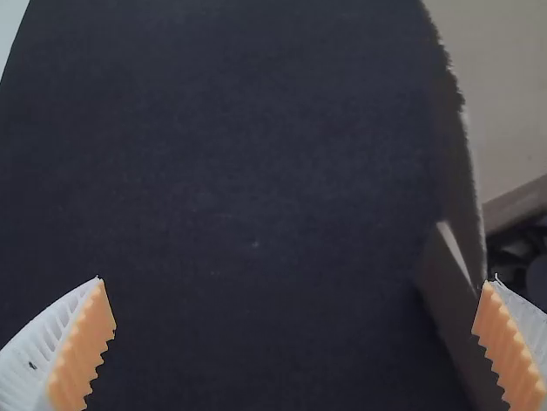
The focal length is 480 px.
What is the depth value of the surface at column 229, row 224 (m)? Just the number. 0.363
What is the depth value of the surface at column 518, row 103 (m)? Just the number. 0.235
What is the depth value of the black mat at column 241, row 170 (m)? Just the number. 0.386
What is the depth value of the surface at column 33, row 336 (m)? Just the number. 0.103
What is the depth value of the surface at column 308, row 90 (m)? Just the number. 0.423
